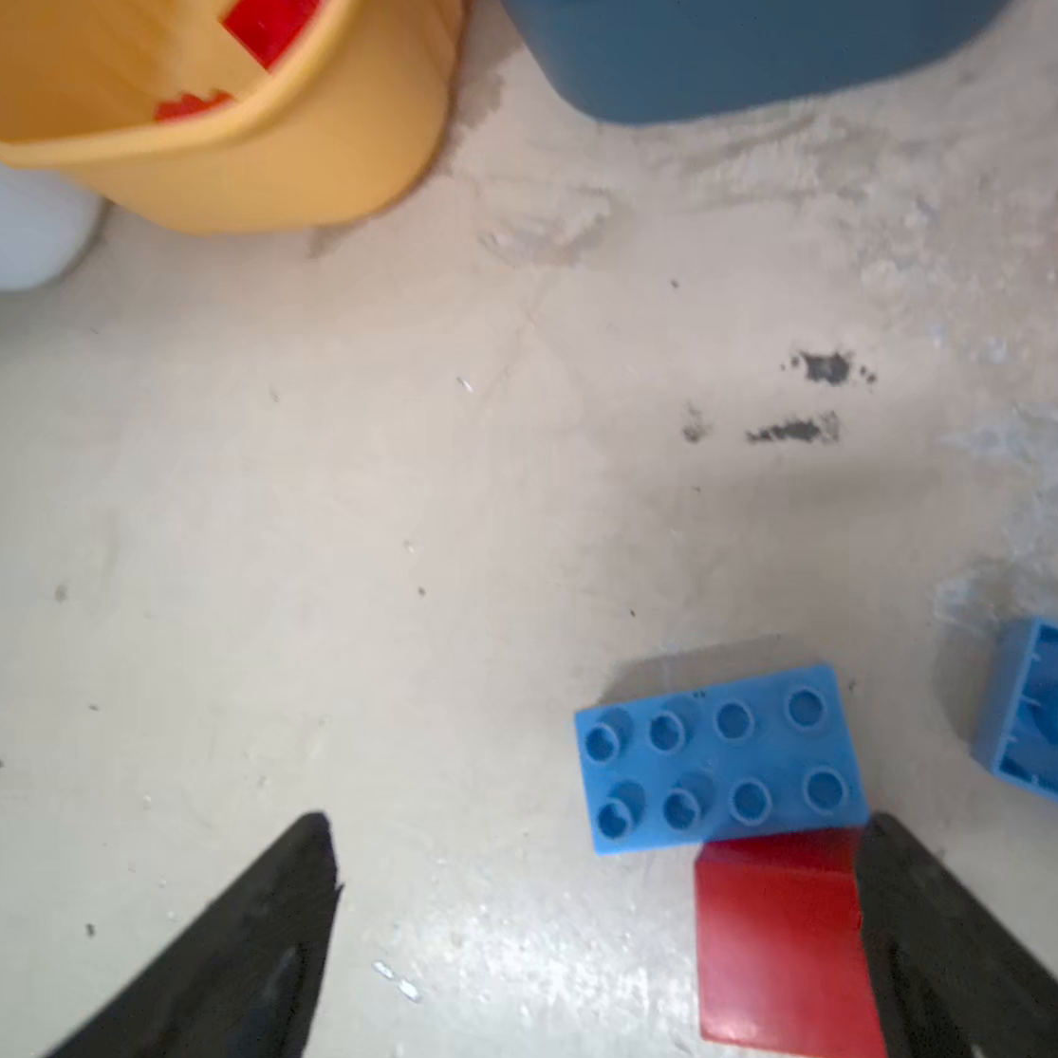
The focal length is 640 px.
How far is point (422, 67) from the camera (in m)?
0.20
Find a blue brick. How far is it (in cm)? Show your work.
Position in the image: (721, 758)
Opposite edges: (584, 786), (852, 743)
Size in pixels = √((852 − 584)² + (786 − 743)²) = 271 px
Real size ≈ 6.3 cm
Depth = focal length × real size / size in pixels = 640 × 6.3 / 271 = 14.9 cm
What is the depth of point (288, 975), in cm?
8.2
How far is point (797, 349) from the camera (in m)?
0.18
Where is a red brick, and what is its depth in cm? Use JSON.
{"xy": [780, 946], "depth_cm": 12.7}
